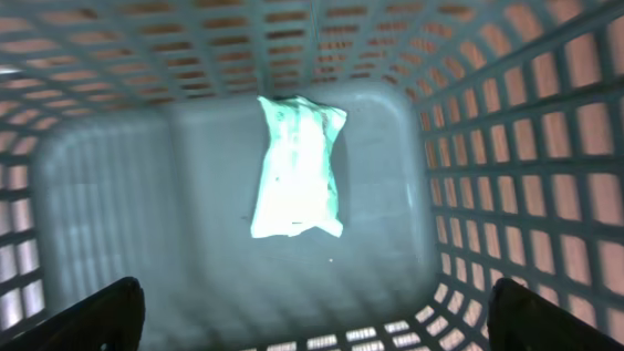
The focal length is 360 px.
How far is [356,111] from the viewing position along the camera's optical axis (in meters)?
0.359

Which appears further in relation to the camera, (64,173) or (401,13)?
(64,173)

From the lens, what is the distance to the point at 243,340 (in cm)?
34.0

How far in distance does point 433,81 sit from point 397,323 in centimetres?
22.3

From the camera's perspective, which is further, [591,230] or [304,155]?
[304,155]

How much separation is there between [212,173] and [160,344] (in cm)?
16.7

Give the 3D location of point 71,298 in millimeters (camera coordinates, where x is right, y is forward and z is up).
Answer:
(-221, 327, -112)

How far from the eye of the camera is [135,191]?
1.101 feet

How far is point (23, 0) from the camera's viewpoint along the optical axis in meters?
0.157

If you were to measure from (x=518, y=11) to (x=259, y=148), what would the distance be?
233 millimetres

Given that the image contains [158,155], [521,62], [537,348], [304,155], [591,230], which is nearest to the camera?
[537,348]

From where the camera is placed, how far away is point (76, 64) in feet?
0.737

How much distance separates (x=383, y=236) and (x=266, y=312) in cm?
13.5

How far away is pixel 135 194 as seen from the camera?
0.336 metres

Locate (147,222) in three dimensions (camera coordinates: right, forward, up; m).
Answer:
(-0.154, 0.336, -0.044)

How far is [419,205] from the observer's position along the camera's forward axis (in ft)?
1.169

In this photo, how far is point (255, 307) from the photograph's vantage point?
0.343 m

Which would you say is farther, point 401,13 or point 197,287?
point 197,287

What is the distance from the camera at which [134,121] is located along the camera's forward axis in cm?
33.4

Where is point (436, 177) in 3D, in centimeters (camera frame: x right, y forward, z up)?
(11.5, 33.3, -0.2)

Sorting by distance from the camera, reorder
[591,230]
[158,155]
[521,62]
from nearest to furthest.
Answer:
[591,230] → [521,62] → [158,155]

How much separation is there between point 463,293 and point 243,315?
20.0cm

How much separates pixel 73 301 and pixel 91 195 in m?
0.098
